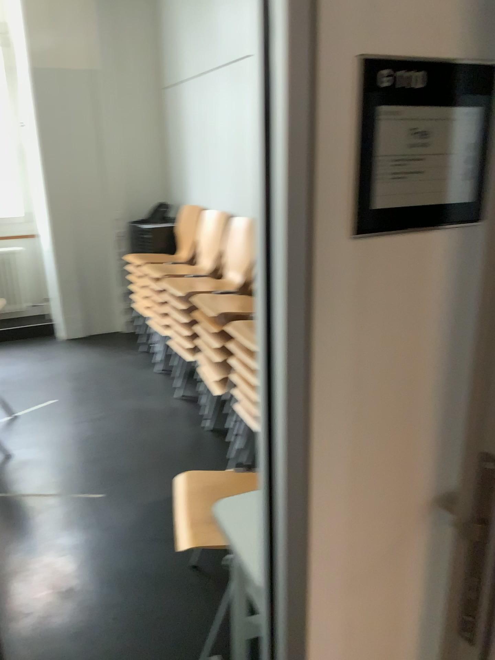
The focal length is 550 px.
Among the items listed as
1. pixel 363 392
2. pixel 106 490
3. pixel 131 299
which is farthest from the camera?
pixel 106 490

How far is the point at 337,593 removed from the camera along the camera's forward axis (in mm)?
885

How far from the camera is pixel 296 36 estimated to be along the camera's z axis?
2.04 feet

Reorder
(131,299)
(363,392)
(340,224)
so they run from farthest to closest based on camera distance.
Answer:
(131,299) → (363,392) → (340,224)

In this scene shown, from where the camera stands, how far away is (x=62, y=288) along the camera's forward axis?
6.98ft

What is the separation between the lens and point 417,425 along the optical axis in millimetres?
837

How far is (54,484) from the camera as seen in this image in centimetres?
279

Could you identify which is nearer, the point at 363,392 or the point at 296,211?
the point at 296,211

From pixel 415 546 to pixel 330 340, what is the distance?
0.42 metres

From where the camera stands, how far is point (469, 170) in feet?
2.46

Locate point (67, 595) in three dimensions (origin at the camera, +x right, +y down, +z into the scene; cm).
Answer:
(-69, 105, 211)

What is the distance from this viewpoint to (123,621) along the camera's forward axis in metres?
2.00

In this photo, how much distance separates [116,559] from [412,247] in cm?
204

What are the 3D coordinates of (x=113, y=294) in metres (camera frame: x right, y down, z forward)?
(-0.56, -0.12, 2.33)

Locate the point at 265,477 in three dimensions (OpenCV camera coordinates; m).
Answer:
(0.05, 0.37, 1.32)

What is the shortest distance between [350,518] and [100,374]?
165cm

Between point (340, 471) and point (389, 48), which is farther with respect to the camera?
point (340, 471)

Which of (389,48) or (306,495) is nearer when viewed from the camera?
(389,48)

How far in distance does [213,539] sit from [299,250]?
4.82 ft

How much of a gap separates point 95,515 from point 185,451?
1.66 feet

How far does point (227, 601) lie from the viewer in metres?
2.04

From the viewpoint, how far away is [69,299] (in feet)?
7.15

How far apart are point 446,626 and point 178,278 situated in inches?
65.8
